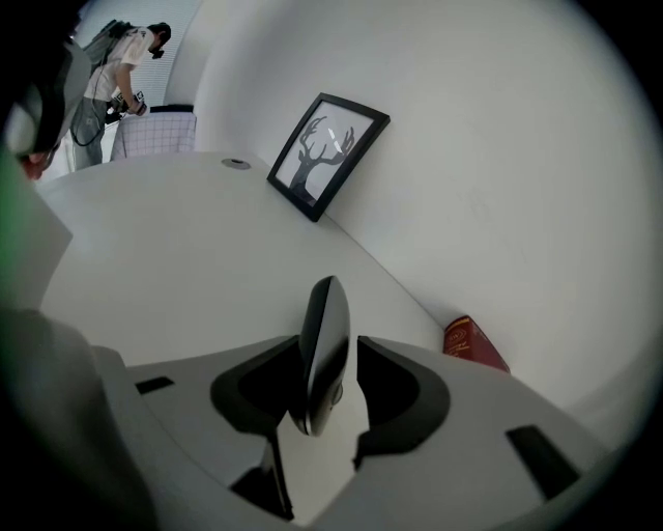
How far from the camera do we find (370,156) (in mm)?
215

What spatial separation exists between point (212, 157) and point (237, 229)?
27.9cm

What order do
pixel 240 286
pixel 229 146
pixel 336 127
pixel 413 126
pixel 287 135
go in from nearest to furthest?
pixel 240 286
pixel 413 126
pixel 336 127
pixel 287 135
pixel 229 146

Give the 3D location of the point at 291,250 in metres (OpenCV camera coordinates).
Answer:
(-0.051, -0.014, 0.189)

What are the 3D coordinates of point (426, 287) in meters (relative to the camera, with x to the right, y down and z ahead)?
(0.152, 0.042, 0.229)

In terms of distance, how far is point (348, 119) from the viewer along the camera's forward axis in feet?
0.649

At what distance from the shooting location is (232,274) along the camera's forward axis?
13.0 centimetres

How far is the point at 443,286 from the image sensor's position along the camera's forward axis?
21.2 centimetres

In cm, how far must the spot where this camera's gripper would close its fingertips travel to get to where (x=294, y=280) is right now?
7.1

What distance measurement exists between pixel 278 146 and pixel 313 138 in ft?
0.439

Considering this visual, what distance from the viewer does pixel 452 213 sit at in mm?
178

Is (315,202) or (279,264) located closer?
(279,264)

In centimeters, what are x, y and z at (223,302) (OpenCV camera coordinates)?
(-8.9, 3.3, 11.0)

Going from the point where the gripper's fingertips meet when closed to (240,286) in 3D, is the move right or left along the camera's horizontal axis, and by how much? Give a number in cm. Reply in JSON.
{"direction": "left", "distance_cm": 7.5}

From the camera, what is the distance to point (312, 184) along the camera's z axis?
9.66 inches

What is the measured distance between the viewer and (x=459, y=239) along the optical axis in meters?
0.181

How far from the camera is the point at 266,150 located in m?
0.332

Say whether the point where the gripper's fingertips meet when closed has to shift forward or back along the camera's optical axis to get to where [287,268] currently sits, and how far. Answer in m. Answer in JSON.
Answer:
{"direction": "forward", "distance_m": 0.060}

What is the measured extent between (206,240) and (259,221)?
0.075 m

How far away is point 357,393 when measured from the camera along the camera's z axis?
0.107m

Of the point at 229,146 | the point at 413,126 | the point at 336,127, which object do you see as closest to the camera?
the point at 413,126

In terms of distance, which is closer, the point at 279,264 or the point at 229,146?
the point at 279,264

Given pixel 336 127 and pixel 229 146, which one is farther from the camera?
pixel 229 146

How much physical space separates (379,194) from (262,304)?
0.728 ft

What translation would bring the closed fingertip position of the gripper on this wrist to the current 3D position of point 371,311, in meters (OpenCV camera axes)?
(0.053, 0.007, 0.073)

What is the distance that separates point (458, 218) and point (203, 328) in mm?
298

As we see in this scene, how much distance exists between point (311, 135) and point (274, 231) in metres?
0.192
